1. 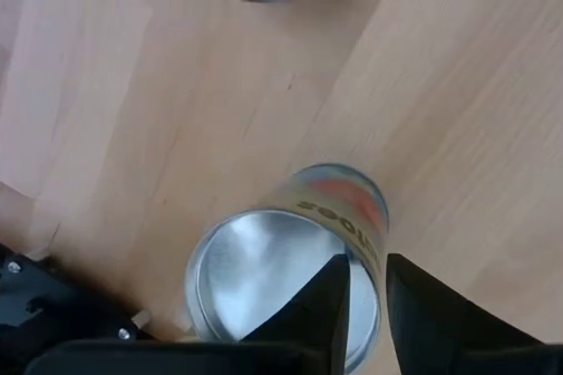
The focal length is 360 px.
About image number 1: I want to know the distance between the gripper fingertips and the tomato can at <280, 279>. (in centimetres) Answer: About 3.3 centimeters
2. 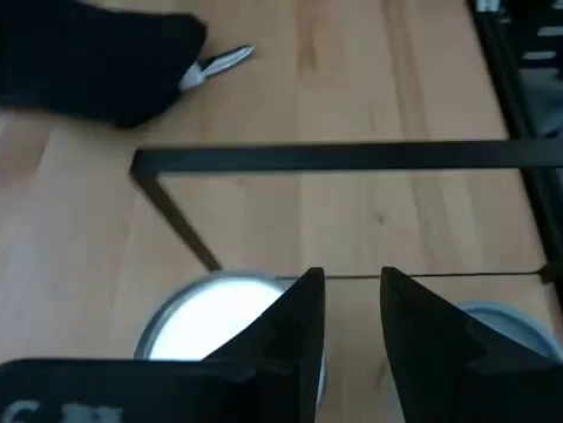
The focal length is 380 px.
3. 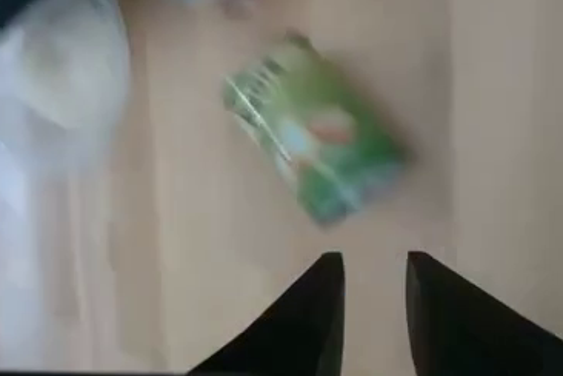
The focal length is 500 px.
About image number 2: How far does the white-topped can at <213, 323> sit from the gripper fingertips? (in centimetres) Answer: About 5.8 centimeters
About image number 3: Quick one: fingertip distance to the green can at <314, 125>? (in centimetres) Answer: About 17.4 centimeters
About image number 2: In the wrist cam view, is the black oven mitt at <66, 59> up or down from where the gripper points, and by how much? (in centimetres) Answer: 7.3 centimeters up
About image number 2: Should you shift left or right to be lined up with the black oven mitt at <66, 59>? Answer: Left
